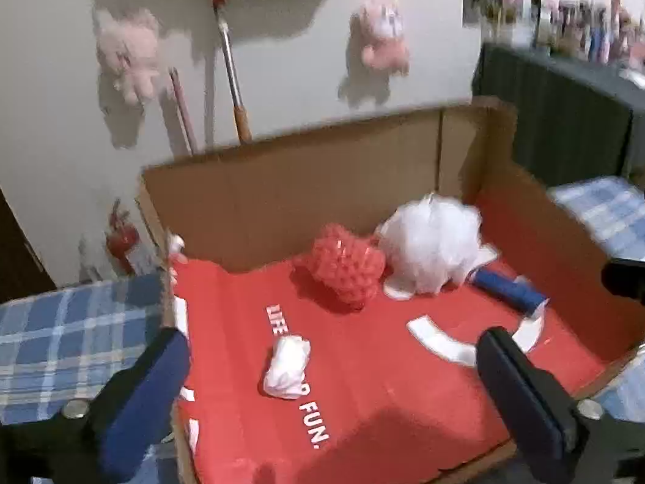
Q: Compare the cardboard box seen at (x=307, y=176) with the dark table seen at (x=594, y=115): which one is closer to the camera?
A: The cardboard box
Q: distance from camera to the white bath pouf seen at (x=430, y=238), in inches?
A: Approximately 12.7 inches
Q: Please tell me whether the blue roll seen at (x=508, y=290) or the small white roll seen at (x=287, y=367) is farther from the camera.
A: The blue roll
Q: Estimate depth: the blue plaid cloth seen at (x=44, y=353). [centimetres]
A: Approximately 29.7 centimetres
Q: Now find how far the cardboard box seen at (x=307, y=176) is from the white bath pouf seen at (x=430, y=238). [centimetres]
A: Approximately 12.5 centimetres
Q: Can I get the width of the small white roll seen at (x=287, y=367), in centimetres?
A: Approximately 2.9 centimetres
